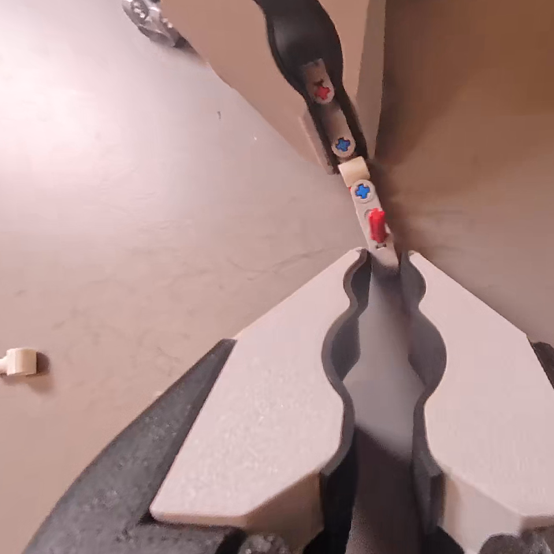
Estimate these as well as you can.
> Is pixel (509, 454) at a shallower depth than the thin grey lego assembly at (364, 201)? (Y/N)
Y.
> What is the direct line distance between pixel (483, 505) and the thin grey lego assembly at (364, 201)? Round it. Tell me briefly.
roughly 4 inches
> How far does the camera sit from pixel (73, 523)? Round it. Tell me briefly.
About 3 inches from the camera.
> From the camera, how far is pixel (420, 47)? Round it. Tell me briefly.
About 7 inches.
